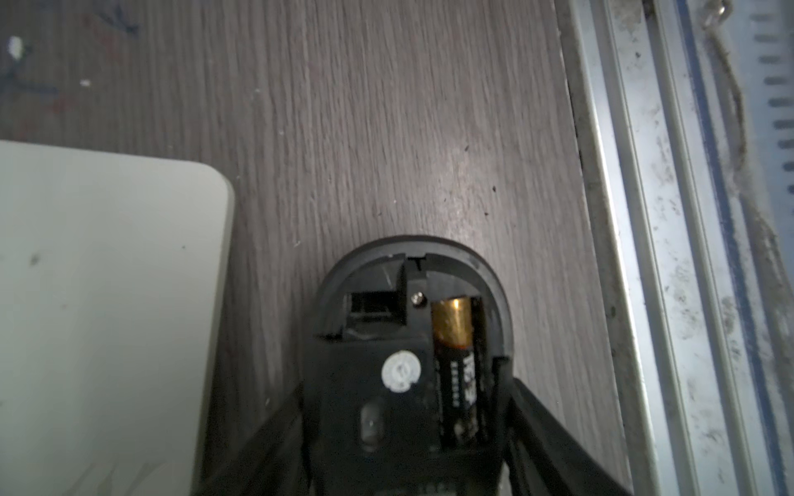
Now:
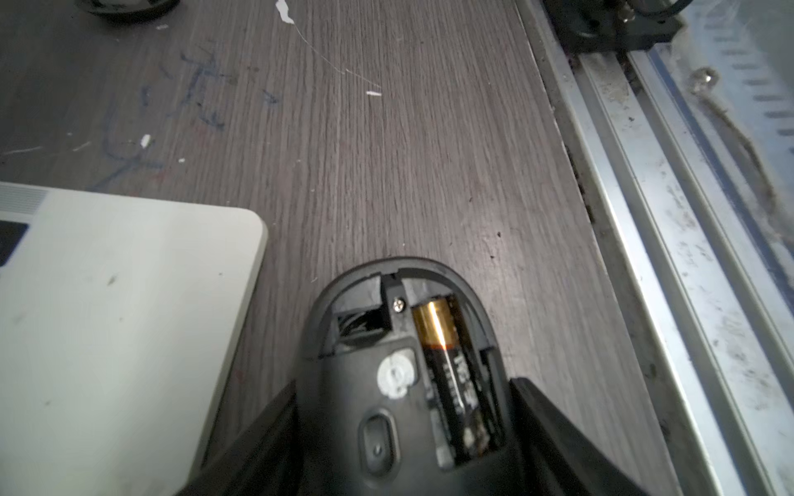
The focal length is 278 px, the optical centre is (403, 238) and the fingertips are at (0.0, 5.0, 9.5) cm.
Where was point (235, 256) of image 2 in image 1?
[198, 224]
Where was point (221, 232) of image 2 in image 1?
[172, 192]
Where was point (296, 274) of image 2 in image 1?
[275, 238]
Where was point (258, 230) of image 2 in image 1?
[223, 191]
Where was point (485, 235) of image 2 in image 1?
[480, 190]
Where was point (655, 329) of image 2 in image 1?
[622, 279]
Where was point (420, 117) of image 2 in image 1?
[410, 35]
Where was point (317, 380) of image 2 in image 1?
[321, 363]
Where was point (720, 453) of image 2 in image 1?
[651, 373]
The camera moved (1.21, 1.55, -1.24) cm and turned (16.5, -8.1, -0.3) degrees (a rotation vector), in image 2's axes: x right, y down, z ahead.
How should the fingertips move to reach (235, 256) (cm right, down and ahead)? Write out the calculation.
Same point in image 1: (198, 224)
Lens distortion: small
Without the rotation = (198, 224) rotated by (-16.5, 8.1, 0.3) degrees = (249, 302)
Shift in y = 302 - 256 = 46 px
Pixels from centre = 302 - 238 = 64 px
Depth = (focal length · move down - pixels from centre · move ahead) / shift = (278 · 1.55 - 64 · (-1.24)) / 46 = (430.9 - (-79.36)) / 46 = 510.26 / 46 = 11.1 cm
Right of the camera = (x - centre x) · depth / focal length = (235 - 403) · 11.1 / 278 = -6.7 cm
Down from the camera = (y - centre y) · depth / focal length = (256 - 238) · 11.1 / 278 = 0.7 cm
Offset = (right, down, depth) - fingertips = (-6.7, 0.7, 11.1) - (0.0, 5.0, 9.5) = (-6.7, -4.3, 1.6) cm
Between the fingers? no
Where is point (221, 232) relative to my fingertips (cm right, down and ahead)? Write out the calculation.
Same point in image 1: (172, 192)
Lens distortion: small
Without the rotation = (172, 192) rotated by (-16.5, 8.1, 0.3) degrees = (233, 272)
Shift in y = 272 - 232 = 40 px
Pixels from centre = 272 - 238 = 34 px
Depth = (focal length · move down - pixels from centre · move ahead) / shift = (278 · 1.55 - 34 · (-1.24)) / 40 = (430.9 - (-42.16)) / 40 = 473.06 / 40 = 11.8 cm
Right of the camera = (x - centre x) · depth / focal length = (221 - 403) · 11.8 / 278 = -7.7 cm
Down from the camera = (y - centre y) · depth / focal length = (232 - 238) · 11.8 / 278 = -0.3 cm
Offset = (right, down, depth) - fingertips = (-7.7, -0.3, 11.8) - (0.0, 5.0, 9.5) = (-7.7, -5.3, 2.3) cm
Between the fingers? no
